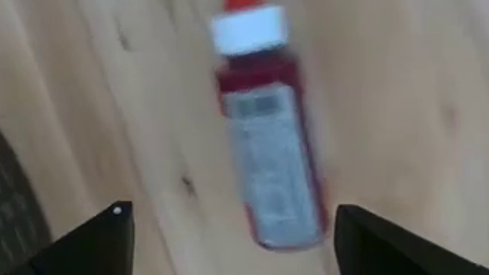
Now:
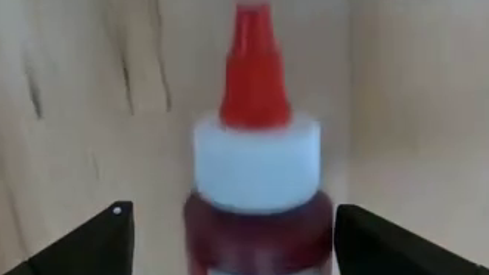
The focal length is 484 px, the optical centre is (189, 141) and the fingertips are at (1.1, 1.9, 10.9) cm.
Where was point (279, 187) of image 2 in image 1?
[261, 34]
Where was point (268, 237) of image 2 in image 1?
[258, 64]
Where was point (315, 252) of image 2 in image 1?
[284, 74]
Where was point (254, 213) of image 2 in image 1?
[250, 52]
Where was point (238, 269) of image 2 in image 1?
[242, 90]
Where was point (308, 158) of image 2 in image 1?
[274, 18]
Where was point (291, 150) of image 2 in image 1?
[263, 13]
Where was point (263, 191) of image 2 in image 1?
[252, 39]
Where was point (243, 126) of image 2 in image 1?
[229, 8]
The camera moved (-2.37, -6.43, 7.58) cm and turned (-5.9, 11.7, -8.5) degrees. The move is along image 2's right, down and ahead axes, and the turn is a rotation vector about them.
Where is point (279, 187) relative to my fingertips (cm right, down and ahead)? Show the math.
Same point in image 1: (261, 34)
Lens distortion: small
Without the rotation = (261, 34) rotated by (5.9, -11.7, 8.5) degrees = (181, -13)
Disparity in y = -13 - 187 = -200 px
Pixels from centre = -13 - 141 = -154 px
Depth = (focal length * move down - pixels from centre * move ahead) / disparity = (484 * (-6.43) - (-154) * 7.58) / (-200) = (-3112.12 - (-1167.32)) / (-200) = -1944.8 / (-200) = 9.7 cm
Right of the camera = (x - centre x) * depth / focal length = (279 - 189) * 9.7 / 484 = 1.8 cm
Down from the camera = (y - centre y) * depth / focal length = (187 - 141) * 9.7 / 484 = 0.9 cm
Offset = (right, down, depth) - fingertips = (1.8, 0.9, 9.7) - (1.1, 1.9, 10.9) = (0.7, -1.0, -1.2) cm
Between the fingers? maybe
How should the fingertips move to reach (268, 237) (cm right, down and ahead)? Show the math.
Same point in image 1: (258, 64)
Lens distortion: small
Without the rotation = (258, 64) rotated by (5.9, -11.7, 8.5) degrees = (174, 17)
Disparity in y = 17 - 237 = -220 px
Pixels from centre = 17 - 141 = -124 px
Depth = (focal length * move down - pixels from centre * move ahead) / disparity = (484 * (-6.43) - (-124) * 7.58) / (-220) = (-3112.12 - (-939.92)) / (-220) = -2172.2 / (-220) = 9.9 cm
Right of the camera = (x - centre x) * depth / focal length = (268 - 189) * 9.9 / 484 = 1.6 cm
Down from the camera = (y - centre y) * depth / focal length = (237 - 141) * 9.9 / 484 = 2.0 cm
Offset = (right, down, depth) - fingertips = (1.6, 2.0, 9.9) - (1.1, 1.9, 10.9) = (0.5, 0.1, -1.0) cm
Between the fingers? yes
